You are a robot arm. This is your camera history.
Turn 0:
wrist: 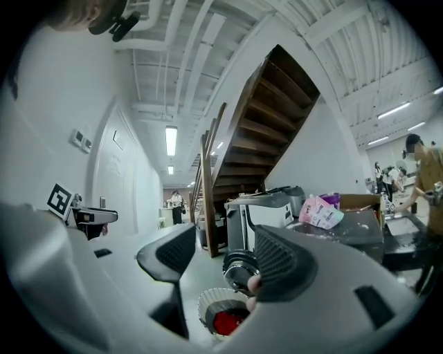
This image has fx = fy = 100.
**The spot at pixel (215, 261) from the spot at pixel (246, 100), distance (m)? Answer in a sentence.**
I get 2.36 m.

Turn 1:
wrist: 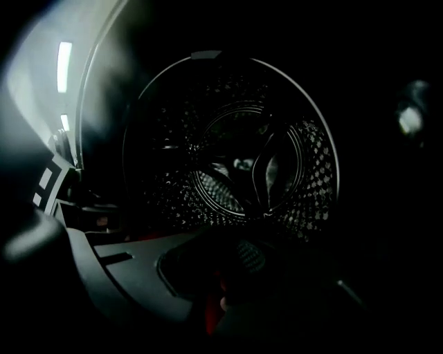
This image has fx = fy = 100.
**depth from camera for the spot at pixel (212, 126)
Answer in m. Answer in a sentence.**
It's 0.48 m away.

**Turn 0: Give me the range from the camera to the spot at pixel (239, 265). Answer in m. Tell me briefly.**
0.59 m or so.

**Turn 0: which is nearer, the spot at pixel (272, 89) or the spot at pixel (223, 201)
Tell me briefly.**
Looks like the spot at pixel (272, 89).

